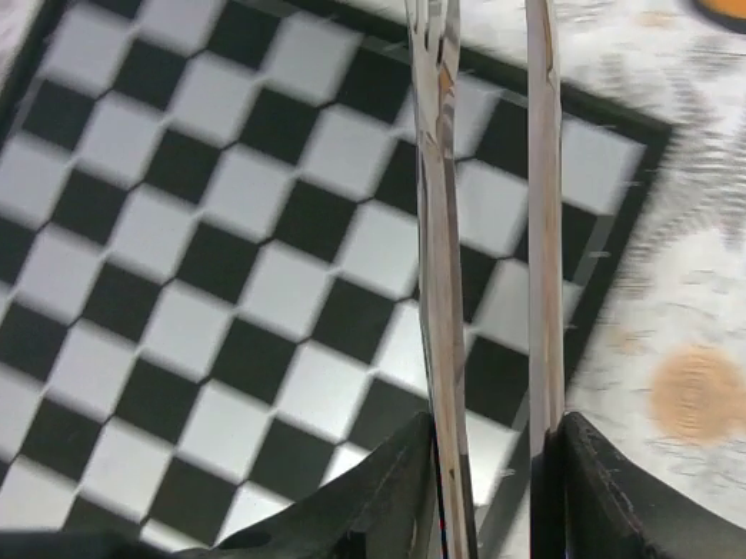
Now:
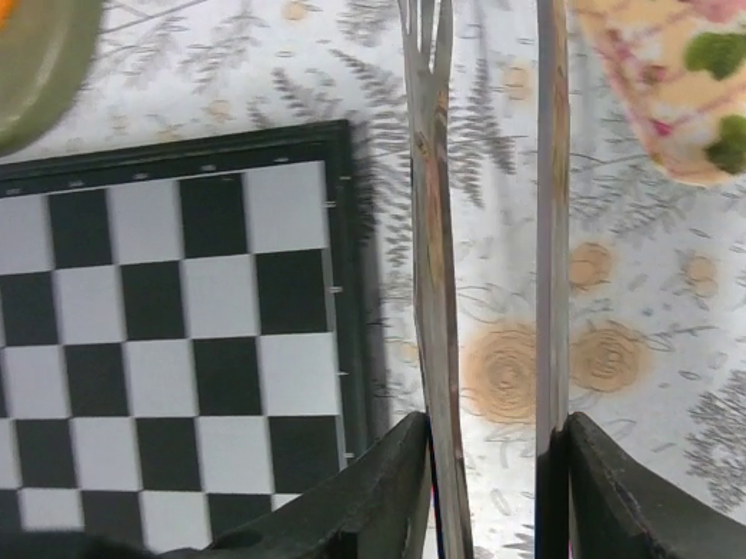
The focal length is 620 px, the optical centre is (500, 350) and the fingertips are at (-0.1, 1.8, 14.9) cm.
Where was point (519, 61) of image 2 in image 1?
out of view
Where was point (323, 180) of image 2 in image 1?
[634, 162]
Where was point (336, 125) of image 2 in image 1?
[668, 125]
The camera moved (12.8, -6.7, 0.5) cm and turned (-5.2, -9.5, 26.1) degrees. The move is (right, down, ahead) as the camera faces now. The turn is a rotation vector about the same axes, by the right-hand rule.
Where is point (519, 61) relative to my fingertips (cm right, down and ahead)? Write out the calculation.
Same point in image 1: out of view, so can't triangulate
Estimated depth ≈ 25.4 cm
Right of the camera = (x − centre x) × depth / focal length = (519 − 500) × 25.4 / 620 = 0.8 cm
Down from the camera = (y − centre y) × depth / focal length = (61 − 350) × 25.4 / 620 = -11.8 cm
From the fingertips = (right, down, depth) − fingertips = (0.8, -11.8, 25.4) − (-0.1, 1.8, 14.9) = (0.9, -13.6, 10.5) cm
Would closing now pinch that exact spot? no
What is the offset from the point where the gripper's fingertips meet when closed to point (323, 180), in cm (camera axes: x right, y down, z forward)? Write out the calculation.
Same point in image 1: (634, 162)
Lens distortion: small
Corrected for the turn = (634, 162) rotated by (5.2, 9.5, -26.1) degrees = (630, 24)
Disparity in x = 630 − 323 = 307 px
Pixels from centre = 630 − 500 = 130 px
Depth = (focal length × move right − pixels from centre × move ahead) / disparity = (620 × 12.8 − 130 × 0.5) / 307 = (7936 − 65) / 307 = 7871 / 307 = 25.6 cm
Right of the camera = (x − centre x) × depth / focal length = (323 − 500) × 25.6 / 620 = -7.3 cm
Down from the camera = (y − centre y) × depth / focal length = (180 − 350) × 25.6 / 620 = -7.0 cm
From the fingertips = (right, down, depth) − fingertips = (-7.3, -7.0, 25.6) − (-0.1, 1.8, 14.9) = (-7.2, -8.8, 10.7) cm
Would closing now pinch that exact spot? no
